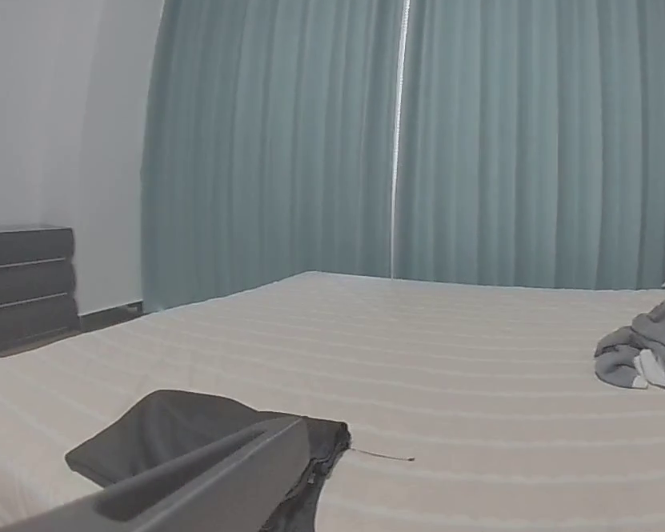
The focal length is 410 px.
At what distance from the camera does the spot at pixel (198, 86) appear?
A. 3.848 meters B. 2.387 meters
B.
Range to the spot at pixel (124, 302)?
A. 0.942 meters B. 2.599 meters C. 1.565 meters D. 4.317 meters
B.
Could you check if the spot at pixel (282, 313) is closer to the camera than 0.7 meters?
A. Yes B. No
B.
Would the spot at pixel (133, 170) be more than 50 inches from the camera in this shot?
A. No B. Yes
B.
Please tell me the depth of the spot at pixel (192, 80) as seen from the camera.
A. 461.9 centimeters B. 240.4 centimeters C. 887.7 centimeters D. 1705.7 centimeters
B.
